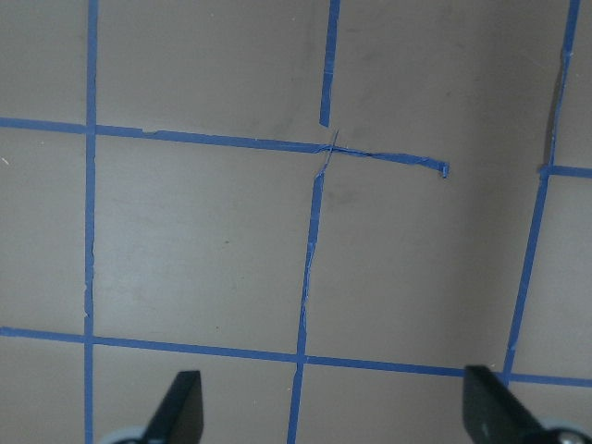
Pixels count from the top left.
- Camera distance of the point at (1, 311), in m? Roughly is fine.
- about 0.49m
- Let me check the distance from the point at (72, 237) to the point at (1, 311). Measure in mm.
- about 125mm
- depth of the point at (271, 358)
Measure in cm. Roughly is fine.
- about 49cm
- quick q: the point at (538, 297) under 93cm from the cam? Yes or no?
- yes
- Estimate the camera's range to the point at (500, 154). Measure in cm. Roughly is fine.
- about 45cm
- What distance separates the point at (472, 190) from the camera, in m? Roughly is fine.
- about 0.45m
